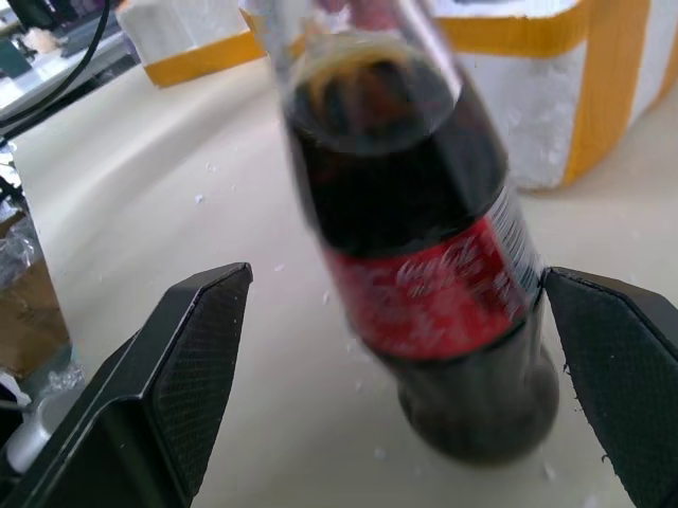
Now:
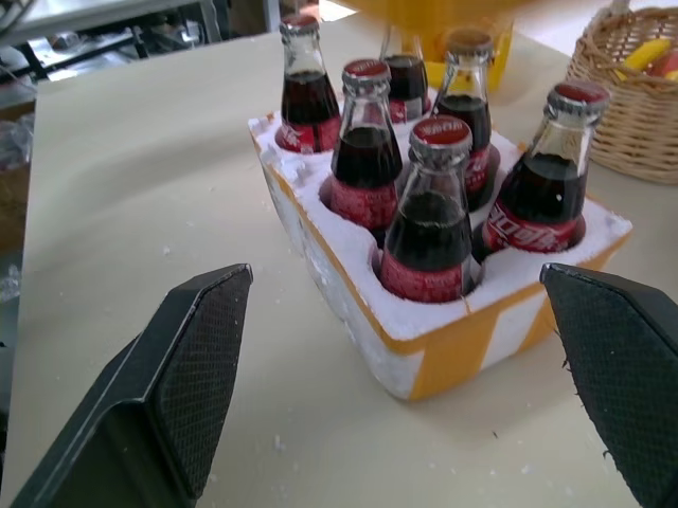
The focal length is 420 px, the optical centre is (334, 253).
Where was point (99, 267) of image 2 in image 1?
[131, 242]
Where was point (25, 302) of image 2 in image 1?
[67, 302]
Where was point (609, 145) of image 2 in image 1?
out of view
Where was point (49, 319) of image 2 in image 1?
[98, 304]
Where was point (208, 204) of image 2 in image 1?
[220, 149]
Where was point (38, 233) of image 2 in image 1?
[56, 246]
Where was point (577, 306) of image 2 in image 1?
on the gripper
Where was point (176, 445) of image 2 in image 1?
on the gripper
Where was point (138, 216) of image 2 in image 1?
[153, 188]
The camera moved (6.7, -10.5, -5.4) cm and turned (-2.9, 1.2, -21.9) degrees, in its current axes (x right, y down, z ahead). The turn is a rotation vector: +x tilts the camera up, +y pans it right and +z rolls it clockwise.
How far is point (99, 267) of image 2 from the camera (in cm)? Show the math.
Match in image 1: (131, 242)
Lens distortion: small
Without the rotation = (131, 242) rotated by (2.9, -1.2, 21.9) degrees = (142, 143)
Disparity in y = 143 − 267 = -124 px
Pixels from centre = 143 − 253 = -110 px
Depth = (focal length × move down − pixels from centre × move ahead) ÷ disparity = (420 × (-10.5) − (-110) × (-5.4)) ÷ (-124) = (-4410 − 594) ÷ (-124) = -5004 ÷ (-124) = 40.4 cm
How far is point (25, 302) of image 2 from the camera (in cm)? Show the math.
Match in image 1: (67, 302)
Lens distortion: small
Without the rotation = (67, 302) rotated by (2.9, -1.2, 21.9) degrees = (59, 175)
Disparity in y = 175 − 302 = -127 px
Pixels from centre = 175 − 253 = -78 px
Depth = (focal length × move down − pixels from centre × move ahead) ÷ disparity = (420 × (-10.5) − (-78) × (-5.4)) ÷ (-127) = (-4410 − 421.2) ÷ (-127) = -4831.2 ÷ (-127) = 38.0 cm
